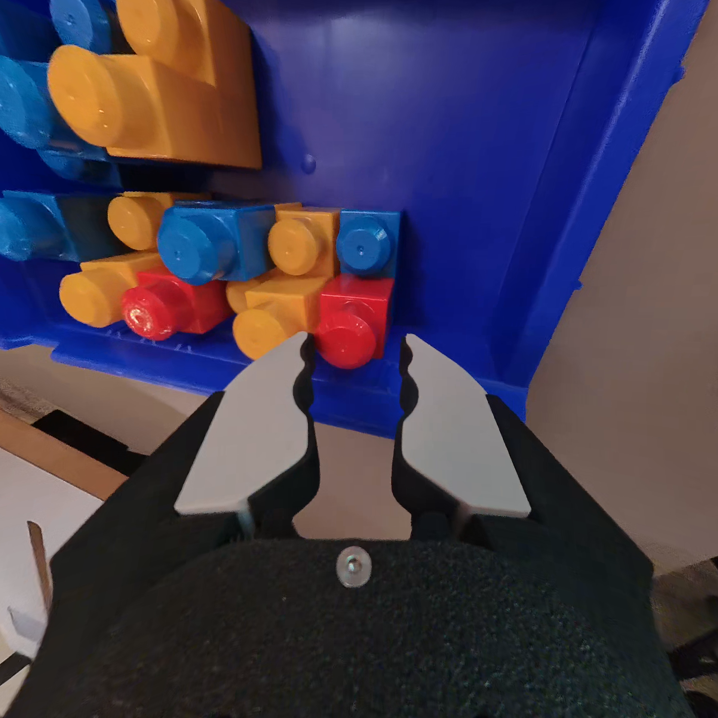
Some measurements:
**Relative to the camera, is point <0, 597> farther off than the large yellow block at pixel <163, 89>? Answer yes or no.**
Yes.

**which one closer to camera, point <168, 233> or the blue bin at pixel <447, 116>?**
point <168, 233>

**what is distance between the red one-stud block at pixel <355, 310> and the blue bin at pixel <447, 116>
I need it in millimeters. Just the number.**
119

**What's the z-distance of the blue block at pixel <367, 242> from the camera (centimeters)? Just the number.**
14.1

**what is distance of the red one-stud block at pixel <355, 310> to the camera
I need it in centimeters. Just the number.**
13.5

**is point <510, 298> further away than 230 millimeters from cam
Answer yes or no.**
No.

